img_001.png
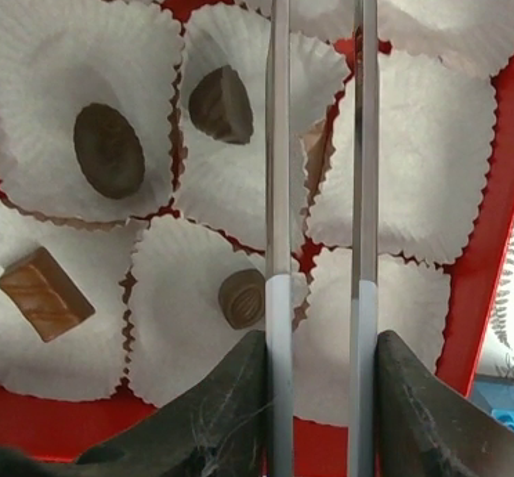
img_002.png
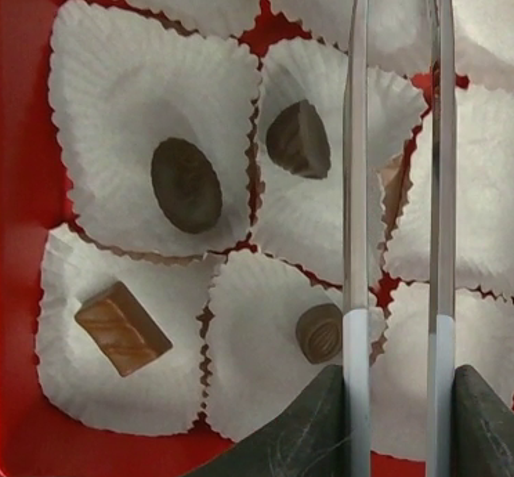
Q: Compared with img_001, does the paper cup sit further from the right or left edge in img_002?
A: Left.
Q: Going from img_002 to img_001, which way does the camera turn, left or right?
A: Right.
